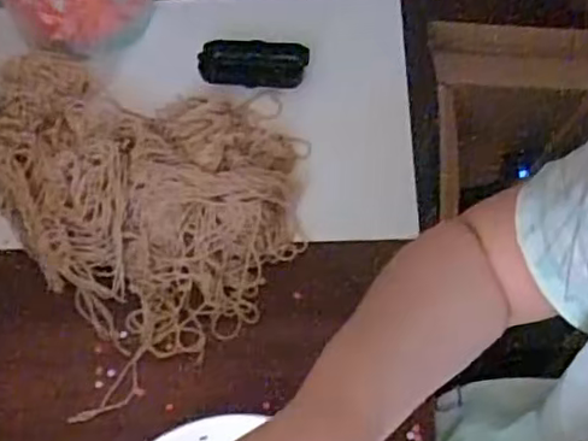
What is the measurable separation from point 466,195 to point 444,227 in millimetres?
421

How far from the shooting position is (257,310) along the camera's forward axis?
0.609 m

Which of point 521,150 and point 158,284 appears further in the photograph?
point 521,150

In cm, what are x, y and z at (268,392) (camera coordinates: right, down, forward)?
(-2.0, 13.4, 58.2)

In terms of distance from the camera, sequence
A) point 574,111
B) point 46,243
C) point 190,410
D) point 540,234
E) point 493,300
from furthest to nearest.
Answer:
point 574,111, point 46,243, point 190,410, point 493,300, point 540,234

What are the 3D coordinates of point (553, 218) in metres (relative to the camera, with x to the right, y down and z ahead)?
(0.133, -0.001, 0.377)

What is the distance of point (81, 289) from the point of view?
2.051 ft

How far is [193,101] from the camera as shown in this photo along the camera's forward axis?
720mm

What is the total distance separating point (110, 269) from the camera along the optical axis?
2.050 feet

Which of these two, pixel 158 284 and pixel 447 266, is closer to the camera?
pixel 447 266

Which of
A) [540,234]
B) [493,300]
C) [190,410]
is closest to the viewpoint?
[540,234]

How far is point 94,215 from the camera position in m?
0.625

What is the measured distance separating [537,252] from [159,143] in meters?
0.384

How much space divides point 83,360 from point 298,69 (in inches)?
15.20

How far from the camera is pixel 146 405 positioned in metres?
0.570

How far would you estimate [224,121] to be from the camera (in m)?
0.695

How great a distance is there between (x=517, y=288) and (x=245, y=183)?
26.2 cm

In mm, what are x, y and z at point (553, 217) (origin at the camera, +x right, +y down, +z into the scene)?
(133, -2, 377)

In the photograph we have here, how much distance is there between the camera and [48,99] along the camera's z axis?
71.2 cm

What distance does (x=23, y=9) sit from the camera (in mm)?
730

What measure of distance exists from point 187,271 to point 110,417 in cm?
12.6

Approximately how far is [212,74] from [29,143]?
8.04 inches

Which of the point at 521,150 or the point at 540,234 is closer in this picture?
the point at 540,234
